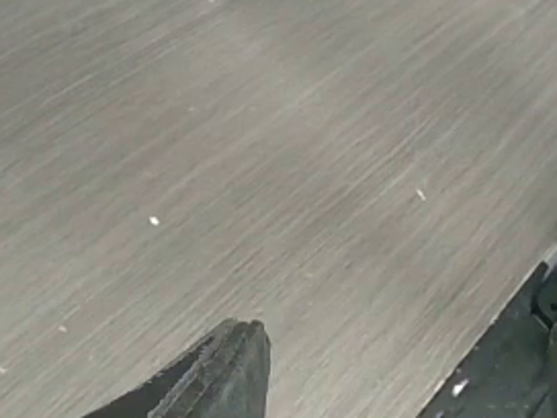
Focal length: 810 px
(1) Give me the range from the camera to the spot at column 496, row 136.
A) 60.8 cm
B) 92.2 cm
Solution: A
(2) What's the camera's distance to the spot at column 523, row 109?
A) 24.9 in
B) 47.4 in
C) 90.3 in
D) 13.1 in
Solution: A
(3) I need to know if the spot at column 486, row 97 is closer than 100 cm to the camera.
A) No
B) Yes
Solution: B
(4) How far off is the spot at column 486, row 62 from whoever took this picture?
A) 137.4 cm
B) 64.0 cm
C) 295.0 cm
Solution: B
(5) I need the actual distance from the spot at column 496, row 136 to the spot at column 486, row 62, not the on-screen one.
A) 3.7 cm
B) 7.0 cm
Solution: B
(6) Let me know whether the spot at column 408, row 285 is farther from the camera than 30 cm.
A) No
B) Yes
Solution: B
